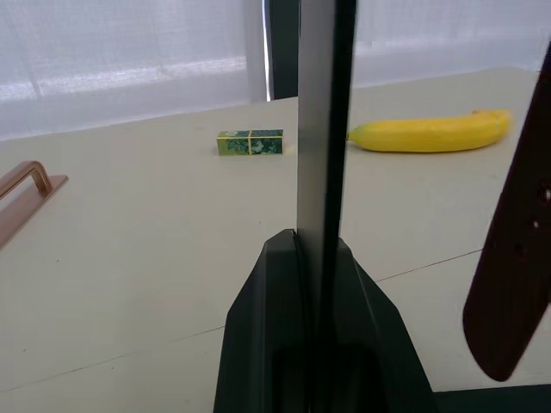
Query: gripper aperture needed for the banana? Roughly is fine.
Result: about 0.03 m
Query: Grasp planning: width of the small green box? Roughly is fine.
Result: about 0.03 m
Query: Along its longest axis, how long is the banana? Roughly is fine.
Result: about 0.16 m
